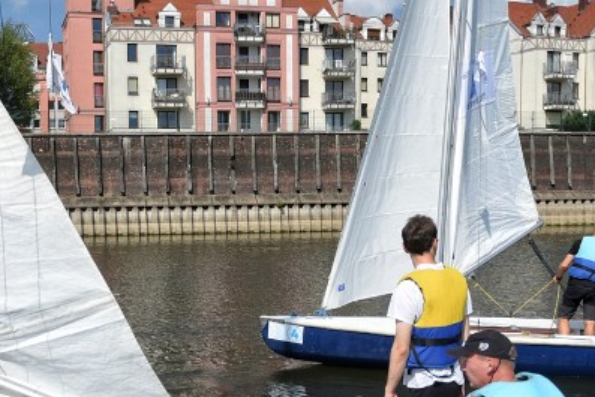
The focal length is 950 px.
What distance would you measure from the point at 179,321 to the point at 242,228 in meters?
33.5

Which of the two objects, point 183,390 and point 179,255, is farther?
point 179,255

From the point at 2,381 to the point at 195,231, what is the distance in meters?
47.5

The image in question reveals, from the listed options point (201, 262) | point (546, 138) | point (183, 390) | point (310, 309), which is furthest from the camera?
point (546, 138)

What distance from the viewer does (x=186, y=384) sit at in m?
16.5

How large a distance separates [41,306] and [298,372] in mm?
9779

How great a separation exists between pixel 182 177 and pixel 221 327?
35.6 metres

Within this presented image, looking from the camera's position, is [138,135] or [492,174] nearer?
[492,174]

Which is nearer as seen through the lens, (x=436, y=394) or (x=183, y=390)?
(x=436, y=394)

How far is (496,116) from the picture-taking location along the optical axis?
56.0 feet

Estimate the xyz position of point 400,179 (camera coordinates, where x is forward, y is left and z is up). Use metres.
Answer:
(16.18, -1.69, 0.31)

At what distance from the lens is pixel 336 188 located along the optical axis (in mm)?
59736

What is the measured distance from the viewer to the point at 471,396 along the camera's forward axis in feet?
22.1

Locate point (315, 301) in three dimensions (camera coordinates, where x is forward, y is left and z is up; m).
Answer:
(26.83, -0.50, -2.92)

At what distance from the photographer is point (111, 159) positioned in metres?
56.6

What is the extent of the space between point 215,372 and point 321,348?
2.12 meters

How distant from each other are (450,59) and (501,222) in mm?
3096

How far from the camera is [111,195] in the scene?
55852 millimetres

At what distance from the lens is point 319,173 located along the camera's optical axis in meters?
59.9

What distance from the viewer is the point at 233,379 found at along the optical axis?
1710 centimetres

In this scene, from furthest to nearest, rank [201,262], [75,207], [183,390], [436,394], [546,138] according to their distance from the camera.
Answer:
[546,138] → [75,207] → [201,262] → [183,390] → [436,394]

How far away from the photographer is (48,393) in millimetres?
8555

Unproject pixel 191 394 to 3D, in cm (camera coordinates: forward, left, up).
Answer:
(1577, 179, -333)
